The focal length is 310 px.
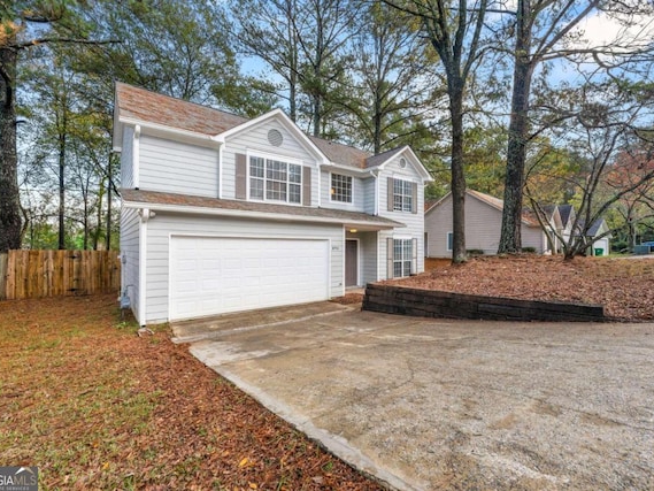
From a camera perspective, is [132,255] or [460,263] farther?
[460,263]

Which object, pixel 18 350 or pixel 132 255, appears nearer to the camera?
pixel 18 350

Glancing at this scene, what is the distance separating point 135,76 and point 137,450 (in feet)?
55.2

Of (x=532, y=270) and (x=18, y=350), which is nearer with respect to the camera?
(x=18, y=350)

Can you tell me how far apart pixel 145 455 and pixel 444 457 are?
223 cm

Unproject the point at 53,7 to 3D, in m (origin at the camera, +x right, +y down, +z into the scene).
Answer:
(-5.84, -5.08, 6.81)

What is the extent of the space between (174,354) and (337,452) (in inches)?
142

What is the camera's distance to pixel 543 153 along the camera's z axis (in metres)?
11.2

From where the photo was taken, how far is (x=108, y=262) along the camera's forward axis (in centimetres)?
1177

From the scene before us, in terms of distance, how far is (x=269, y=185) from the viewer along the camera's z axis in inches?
381

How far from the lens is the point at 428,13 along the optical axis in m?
11.5

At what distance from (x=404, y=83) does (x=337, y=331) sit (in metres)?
15.6

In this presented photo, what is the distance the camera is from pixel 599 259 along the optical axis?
11.0 m

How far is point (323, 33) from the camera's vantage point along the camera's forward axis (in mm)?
16872

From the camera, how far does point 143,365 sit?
4497 mm

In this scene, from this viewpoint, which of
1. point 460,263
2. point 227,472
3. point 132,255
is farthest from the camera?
point 460,263

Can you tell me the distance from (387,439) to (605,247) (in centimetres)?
3883

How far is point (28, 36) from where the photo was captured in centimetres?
891

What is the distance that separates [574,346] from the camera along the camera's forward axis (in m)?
4.13

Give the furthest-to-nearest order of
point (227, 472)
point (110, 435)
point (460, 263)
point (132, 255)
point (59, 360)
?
point (460, 263), point (132, 255), point (59, 360), point (110, 435), point (227, 472)

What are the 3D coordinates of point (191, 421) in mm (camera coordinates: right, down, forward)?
(-1253, 1634, 2929)

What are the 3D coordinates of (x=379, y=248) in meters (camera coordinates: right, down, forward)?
(2.16, 0.15, 12.60)

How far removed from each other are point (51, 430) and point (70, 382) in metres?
1.28
